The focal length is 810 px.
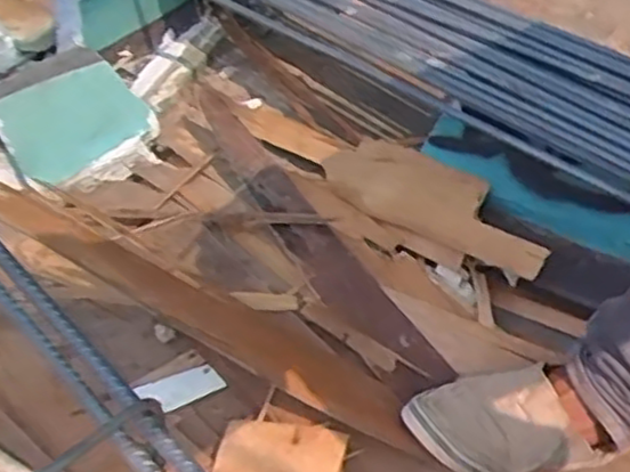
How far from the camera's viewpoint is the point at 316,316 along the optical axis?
80.7 cm

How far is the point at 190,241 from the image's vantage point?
0.847 meters

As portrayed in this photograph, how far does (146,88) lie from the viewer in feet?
3.784

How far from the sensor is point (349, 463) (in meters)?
0.670

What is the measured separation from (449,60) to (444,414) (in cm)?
37.9

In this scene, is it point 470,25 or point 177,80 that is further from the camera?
point 177,80

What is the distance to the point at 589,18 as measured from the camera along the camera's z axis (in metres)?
1.208

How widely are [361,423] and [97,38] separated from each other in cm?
71.1

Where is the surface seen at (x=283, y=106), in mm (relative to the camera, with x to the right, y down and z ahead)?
(-42, -175, 1095)

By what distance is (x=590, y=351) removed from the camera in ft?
2.270

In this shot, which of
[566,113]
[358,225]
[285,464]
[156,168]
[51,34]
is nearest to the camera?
[285,464]

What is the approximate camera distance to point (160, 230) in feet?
2.823

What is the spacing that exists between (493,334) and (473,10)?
1.234 feet

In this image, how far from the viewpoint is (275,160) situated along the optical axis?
98.4 centimetres

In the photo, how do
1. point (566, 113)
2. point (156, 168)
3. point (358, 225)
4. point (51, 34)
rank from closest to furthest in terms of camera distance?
point (566, 113) < point (358, 225) < point (156, 168) < point (51, 34)

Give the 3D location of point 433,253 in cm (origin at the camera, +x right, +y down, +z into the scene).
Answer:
(12.8, 1.9, 87.4)

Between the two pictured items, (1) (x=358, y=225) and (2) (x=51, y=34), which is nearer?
(1) (x=358, y=225)

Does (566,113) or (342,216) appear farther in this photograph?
(342,216)

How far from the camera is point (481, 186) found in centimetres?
86.8

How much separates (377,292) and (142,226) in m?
0.260

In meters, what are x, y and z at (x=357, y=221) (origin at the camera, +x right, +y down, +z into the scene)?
(0.048, -0.016, 0.899)

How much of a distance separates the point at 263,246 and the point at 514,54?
1.120ft

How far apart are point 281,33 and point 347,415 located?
0.626 metres
